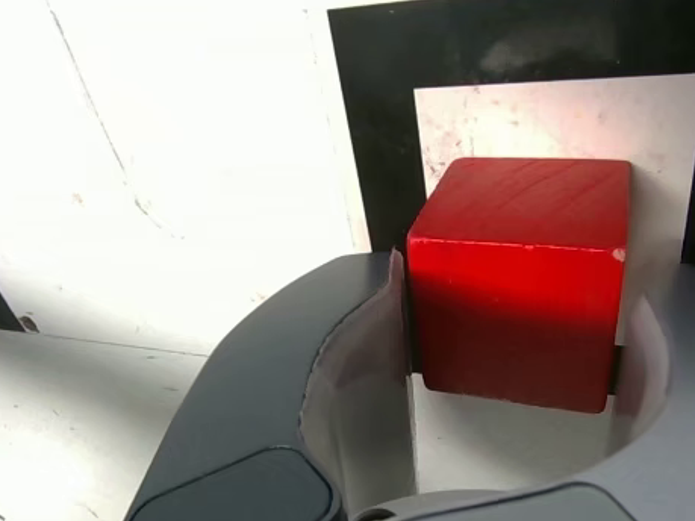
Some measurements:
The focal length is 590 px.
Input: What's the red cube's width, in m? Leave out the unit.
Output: 0.039
